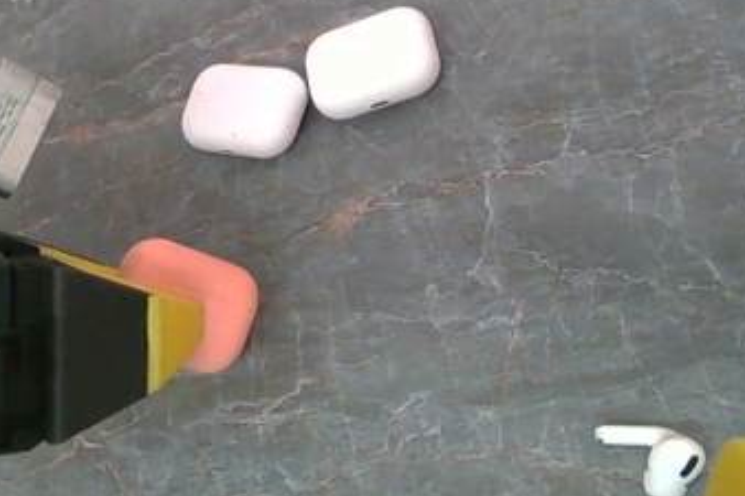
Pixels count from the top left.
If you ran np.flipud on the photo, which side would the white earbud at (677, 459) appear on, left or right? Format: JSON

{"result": "right"}

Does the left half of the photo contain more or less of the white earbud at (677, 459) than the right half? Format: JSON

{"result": "less"}

